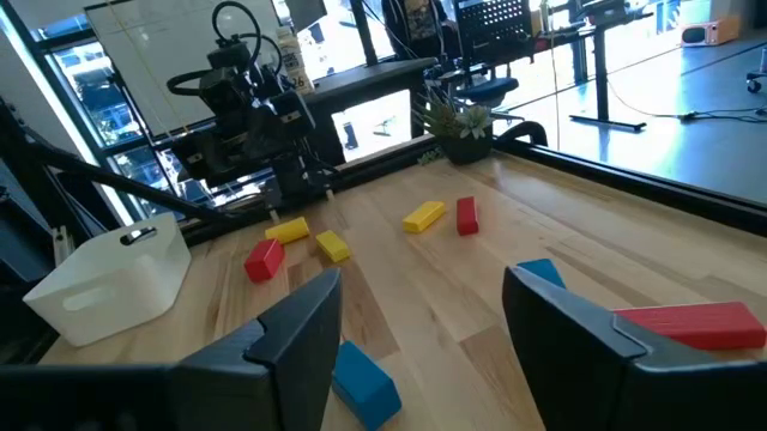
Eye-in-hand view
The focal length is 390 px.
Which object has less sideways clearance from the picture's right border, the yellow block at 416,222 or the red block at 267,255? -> the yellow block
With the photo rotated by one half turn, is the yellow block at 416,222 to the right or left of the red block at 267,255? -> left
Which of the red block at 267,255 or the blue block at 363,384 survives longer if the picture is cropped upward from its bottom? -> the red block
